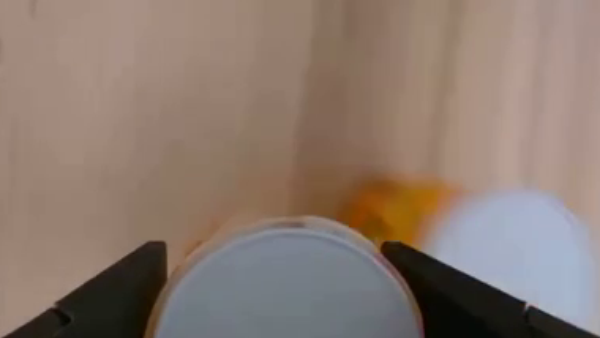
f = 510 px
Operator: Of the two, the white-capped bottle near (x=283, y=337) and the point at (x=548, y=101), which one is farther back?
Robot: the point at (x=548, y=101)
Operator: Of the two, the point at (x=272, y=67) and the point at (x=397, y=302), which one is farther back?
Robot: the point at (x=272, y=67)
Operator: Of the two, the point at (x=414, y=112) and the point at (x=26, y=89), which one is farther back?
Robot: the point at (x=414, y=112)
Operator: Estimate how far the point at (x=133, y=232) lies from the white-capped bottle near (x=283, y=337) in the physical scene. No need to be exact.
Robot: 11 cm
Operator: How far from the camera would you say the point at (x=133, y=232) is? No need to be exact.
Robot: 17 cm
Operator: What's the straight distance from the point at (x=26, y=89) over to the point at (x=414, y=112)? No need to be exact.
Robot: 13 cm
Operator: What depth would a depth sensor at the camera report for the point at (x=398, y=152)? No need to be exact.
Robot: 19 cm
